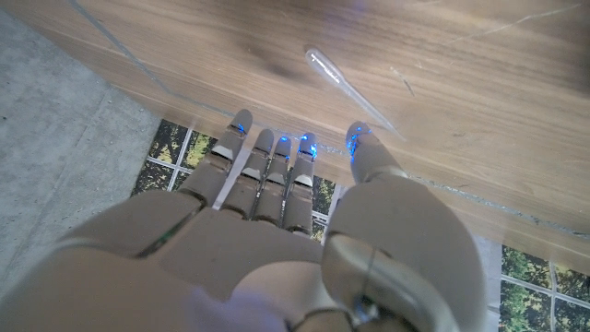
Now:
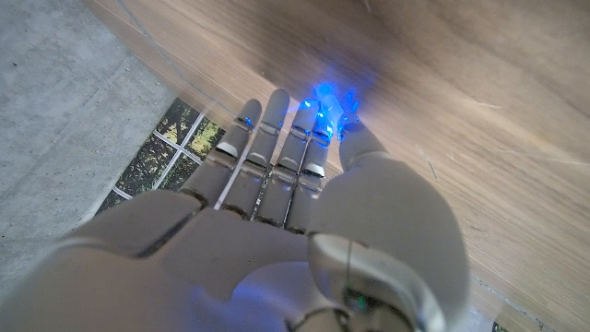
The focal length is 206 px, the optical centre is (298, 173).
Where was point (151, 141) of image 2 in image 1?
[147, 167]
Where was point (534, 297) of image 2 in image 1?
[521, 189]
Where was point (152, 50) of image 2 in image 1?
[134, 71]
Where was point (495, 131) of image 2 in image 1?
[444, 24]
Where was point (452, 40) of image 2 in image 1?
out of view
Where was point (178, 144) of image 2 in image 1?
[173, 163]
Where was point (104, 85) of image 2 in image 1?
[91, 121]
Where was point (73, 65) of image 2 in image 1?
[58, 107]
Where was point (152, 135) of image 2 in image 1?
[146, 161]
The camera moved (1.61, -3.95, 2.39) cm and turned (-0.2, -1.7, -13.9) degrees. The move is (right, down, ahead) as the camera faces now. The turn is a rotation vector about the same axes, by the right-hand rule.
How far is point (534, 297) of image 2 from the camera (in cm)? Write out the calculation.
Match in image 1: (521, 189)
Lens distortion: small, but non-square pixels can throw off triangulation
Depth ≈ 22.4 cm
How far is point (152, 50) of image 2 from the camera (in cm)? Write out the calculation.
Match in image 1: (134, 71)
Lens distortion: small, but non-square pixels can throw off triangulation
Depth ≈ 34.6 cm
